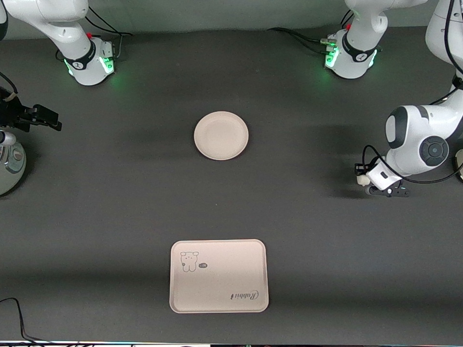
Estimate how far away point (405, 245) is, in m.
0.999
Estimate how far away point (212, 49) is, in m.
1.295
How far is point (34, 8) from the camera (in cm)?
93.3
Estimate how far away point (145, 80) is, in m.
1.266
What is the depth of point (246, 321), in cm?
94.7
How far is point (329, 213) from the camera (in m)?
1.047
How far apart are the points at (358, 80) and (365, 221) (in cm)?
55.5
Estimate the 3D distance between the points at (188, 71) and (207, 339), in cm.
96.4
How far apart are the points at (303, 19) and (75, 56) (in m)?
0.904
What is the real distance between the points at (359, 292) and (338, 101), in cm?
67.7
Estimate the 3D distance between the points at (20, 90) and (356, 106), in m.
1.331
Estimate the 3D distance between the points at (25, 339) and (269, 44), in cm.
135.4
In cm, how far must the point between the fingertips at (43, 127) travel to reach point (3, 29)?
28.2
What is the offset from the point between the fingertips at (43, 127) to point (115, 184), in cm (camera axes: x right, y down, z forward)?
7.0, 15.1, 34.9
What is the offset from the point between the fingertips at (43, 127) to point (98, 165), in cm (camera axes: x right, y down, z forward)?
-0.5, 8.2, 37.9
